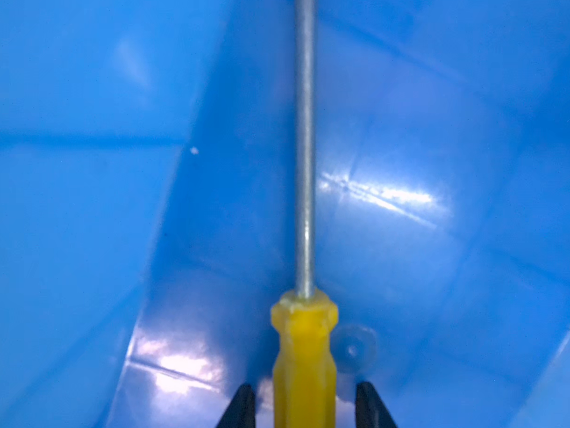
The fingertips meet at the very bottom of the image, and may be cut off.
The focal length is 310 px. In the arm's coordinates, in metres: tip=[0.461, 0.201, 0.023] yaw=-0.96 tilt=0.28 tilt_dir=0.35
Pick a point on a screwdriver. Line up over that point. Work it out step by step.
Screwdriver: at (304, 386)
Where the gripper would land: (301, 407)
Offset right in the image ≈ -0.002 m
Offset up in the image ≈ 0.017 m
Image right, in the arm's axes = (cos(yaw), sin(yaw)) = (cos(-0.96), sin(-0.96)) = (0.574, -0.819)
Image up, in the arm's axes = (-sin(yaw), cos(yaw)) = (0.819, 0.574)
Move = offset right × image right + offset up × image up = -0.002 × (0.574, -0.819) + 0.017 × (0.819, 0.574) = (0.013, 0.011) m
New position = tip + move = (0.461, 0.201) + (0.013, 0.011) = (0.474, 0.212) m
Length of the move = √(0.013² + 0.011²) = 0.017 m
Lined up before moving (within 0.02 m)? 0.017 < 0.02, so yes
